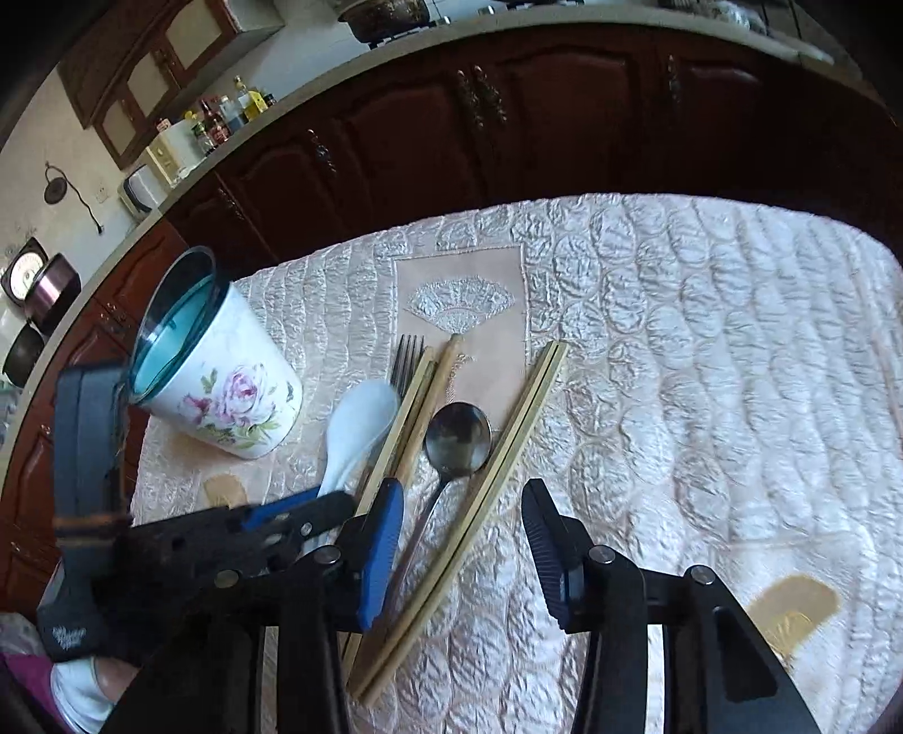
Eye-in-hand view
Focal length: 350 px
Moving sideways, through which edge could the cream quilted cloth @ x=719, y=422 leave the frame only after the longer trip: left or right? left
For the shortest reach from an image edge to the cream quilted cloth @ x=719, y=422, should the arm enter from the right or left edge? right
